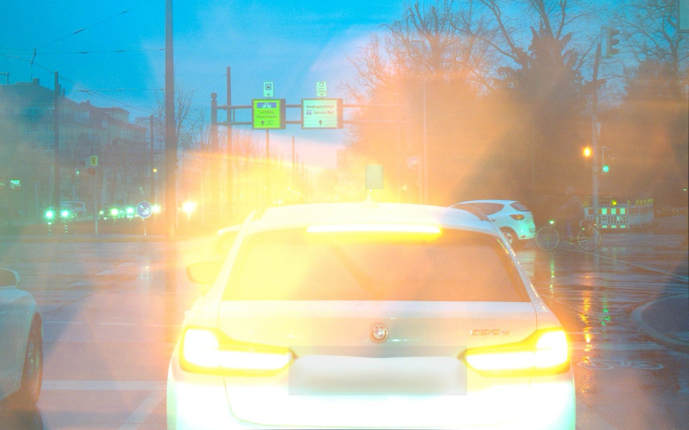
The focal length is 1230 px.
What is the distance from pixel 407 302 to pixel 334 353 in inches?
13.9

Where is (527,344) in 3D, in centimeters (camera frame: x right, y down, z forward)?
(74, 53, 487)

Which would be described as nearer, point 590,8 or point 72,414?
point 72,414

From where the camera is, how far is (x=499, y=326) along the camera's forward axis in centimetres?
490

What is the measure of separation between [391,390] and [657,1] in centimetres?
1273

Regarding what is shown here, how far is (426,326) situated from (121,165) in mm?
45011

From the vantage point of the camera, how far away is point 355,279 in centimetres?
491

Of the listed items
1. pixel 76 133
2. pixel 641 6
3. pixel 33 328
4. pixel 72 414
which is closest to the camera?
pixel 72 414

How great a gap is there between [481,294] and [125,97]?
4071 cm

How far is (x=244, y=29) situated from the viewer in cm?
6868

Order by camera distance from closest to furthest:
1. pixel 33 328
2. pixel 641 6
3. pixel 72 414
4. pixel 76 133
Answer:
pixel 72 414
pixel 33 328
pixel 641 6
pixel 76 133

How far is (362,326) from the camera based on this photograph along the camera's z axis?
4869mm

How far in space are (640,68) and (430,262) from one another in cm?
1243

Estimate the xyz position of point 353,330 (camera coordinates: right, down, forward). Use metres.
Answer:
(0.04, 0.47, 4.87)

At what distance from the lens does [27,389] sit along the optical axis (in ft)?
27.2

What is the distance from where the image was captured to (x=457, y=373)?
192 inches

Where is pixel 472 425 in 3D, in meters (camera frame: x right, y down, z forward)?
(0.51, 0.84, 4.85)

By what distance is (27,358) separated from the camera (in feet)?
27.2

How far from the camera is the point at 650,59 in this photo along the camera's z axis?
54.2ft

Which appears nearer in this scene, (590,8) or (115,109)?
(590,8)

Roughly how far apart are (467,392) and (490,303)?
36 cm

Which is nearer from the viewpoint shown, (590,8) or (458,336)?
(458,336)

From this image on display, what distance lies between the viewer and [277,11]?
6869cm
